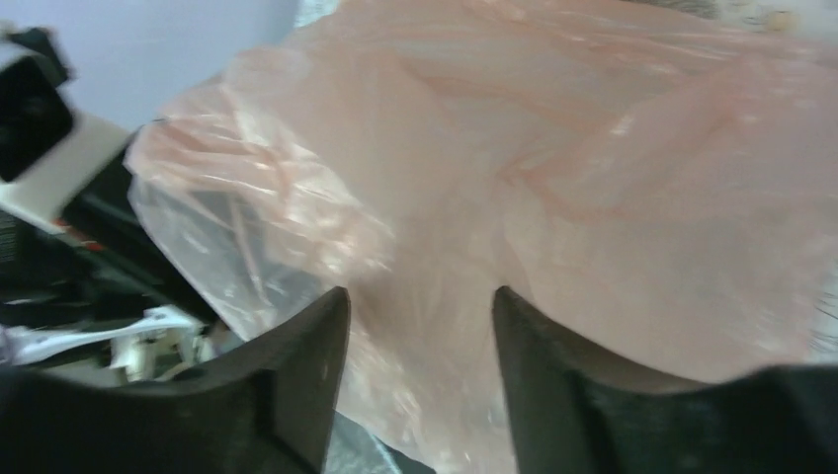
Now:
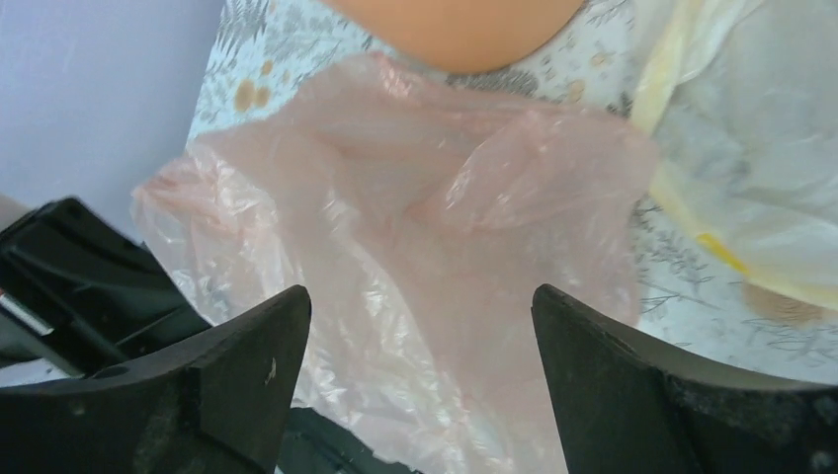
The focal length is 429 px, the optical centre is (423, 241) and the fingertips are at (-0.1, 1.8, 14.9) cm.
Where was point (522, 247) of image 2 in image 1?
[675, 249]
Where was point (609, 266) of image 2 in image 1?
[790, 284]
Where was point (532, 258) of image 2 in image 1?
[686, 264]
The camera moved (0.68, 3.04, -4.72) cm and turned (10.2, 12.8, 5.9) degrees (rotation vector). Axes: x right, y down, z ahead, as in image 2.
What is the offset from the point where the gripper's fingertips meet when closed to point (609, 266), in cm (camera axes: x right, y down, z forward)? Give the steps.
In image 1: (790, 284)
Lens distortion: small
Corrected for the turn = (790, 284) rotated by (-10.2, -12.8, -5.9) degrees = (661, 322)
Disparity in y = 322 - 266 = 56 px
Pixels from centre = 322 - 241 = 81 px
Depth = (focal length * move down - pixels from centre * move ahead) / disparity = (429 * 3.04 - 81 * (-4.72)) / 56 = (1304.16 - (-382.32)) / 56 = 1686.48 / 56 = 30.1 cm
Right of the camera = (x - centre x) * depth / focal length = (609 - 423) * 30.1 / 429 = 13.1 cm
Down from the camera = (y - centre y) * depth / focal length = (266 - 241) * 30.1 / 429 = 1.8 cm
From the fingertips = (right, down, depth) - fingertips = (13.1, 1.8, 30.1) - (-0.1, 1.8, 14.9) = (13.2, 0.0, 15.2) cm
Between the fingers? no
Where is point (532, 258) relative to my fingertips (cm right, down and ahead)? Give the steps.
In image 1: (686, 264)
Lens distortion: small
Corrected for the turn = (686, 264) rotated by (-10.2, -12.8, -5.9) degrees = (576, 315)
Disparity in y = 315 - 258 = 57 px
Pixels from centre = 315 - 241 = 74 px
Depth = (focal length * move down - pixels from centre * move ahead) / disparity = (429 * 3.04 - 74 * (-4.72)) / 57 = (1304.16 - (-349.28)) / 57 = 1653.44 / 57 = 29.0 cm
Right of the camera = (x - centre x) * depth / focal length = (532 - 423) * 29.0 / 429 = 7.4 cm
Down from the camera = (y - centre y) * depth / focal length = (258 - 241) * 29.0 / 429 = 1.1 cm
From the fingertips = (right, down, depth) - fingertips = (7.4, 1.1, 29.0) - (-0.1, 1.8, 14.9) = (7.5, -0.7, 14.1) cm
Between the fingers? no
